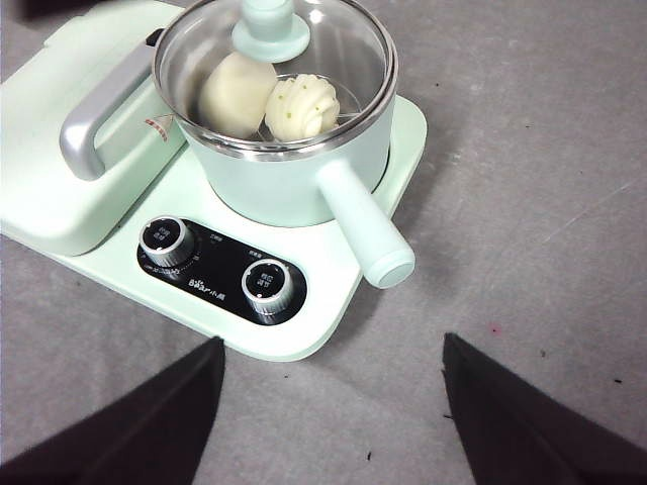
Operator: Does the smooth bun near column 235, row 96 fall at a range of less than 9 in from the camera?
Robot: no
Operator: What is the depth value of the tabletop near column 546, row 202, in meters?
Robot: 0.410 m
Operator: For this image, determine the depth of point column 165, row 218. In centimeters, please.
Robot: 32.9 cm
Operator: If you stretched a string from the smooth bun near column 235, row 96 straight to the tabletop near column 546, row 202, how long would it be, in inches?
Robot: 11.1 in
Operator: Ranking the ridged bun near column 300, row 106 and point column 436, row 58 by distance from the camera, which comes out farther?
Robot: point column 436, row 58
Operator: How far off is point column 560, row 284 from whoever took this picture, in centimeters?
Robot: 37.0 cm
